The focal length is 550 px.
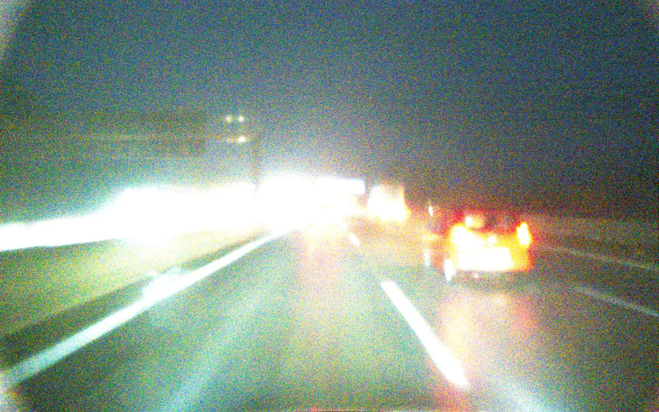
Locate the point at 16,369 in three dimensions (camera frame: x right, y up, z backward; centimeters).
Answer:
(-291, -145, -507)

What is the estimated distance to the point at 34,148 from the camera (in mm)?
39100

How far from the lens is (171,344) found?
20.2 ft

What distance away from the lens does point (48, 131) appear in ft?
127

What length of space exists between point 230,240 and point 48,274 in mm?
13493

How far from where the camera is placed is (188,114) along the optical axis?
40452 mm

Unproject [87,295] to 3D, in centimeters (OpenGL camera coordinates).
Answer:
(-384, -136, -858)

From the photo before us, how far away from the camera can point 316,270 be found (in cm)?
1284

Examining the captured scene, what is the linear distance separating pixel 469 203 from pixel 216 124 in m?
32.1

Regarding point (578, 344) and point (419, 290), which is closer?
point (578, 344)

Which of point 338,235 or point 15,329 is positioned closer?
point 15,329

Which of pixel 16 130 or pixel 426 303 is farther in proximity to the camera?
pixel 16 130

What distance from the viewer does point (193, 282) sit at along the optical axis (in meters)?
11.0

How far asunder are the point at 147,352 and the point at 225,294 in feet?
12.2

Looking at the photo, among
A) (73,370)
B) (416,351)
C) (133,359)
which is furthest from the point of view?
(416,351)

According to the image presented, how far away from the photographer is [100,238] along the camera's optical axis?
382 inches

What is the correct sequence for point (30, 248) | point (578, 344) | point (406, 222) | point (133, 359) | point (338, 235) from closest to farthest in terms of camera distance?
point (133, 359) < point (578, 344) < point (30, 248) < point (338, 235) < point (406, 222)

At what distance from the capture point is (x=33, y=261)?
7.40m

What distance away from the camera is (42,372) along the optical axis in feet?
16.9

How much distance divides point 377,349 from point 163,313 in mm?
3362

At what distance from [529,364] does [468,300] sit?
3.53 meters

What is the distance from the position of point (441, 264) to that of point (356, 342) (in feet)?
19.6

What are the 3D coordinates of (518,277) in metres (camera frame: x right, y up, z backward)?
(3.12, -1.22, -9.41)
